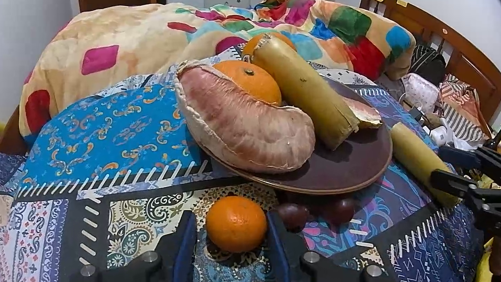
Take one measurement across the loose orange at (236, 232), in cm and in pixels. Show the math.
Real size ≈ 3.1 cm
Edge pixels: (236, 195), (236, 253)
Size in the image = 253 - 195 = 58 px
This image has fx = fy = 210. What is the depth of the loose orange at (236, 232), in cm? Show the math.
Distance = focal length * real size / size in the image = 210 * 3.1 / 58 = 11.2 cm
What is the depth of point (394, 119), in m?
0.23
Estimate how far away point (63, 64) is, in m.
0.38
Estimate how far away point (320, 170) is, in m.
0.15
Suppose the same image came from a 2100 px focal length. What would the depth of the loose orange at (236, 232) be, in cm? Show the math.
Distance = focal length * real size / size in the image = 2100 * 3.1 / 58 = 112.2 cm
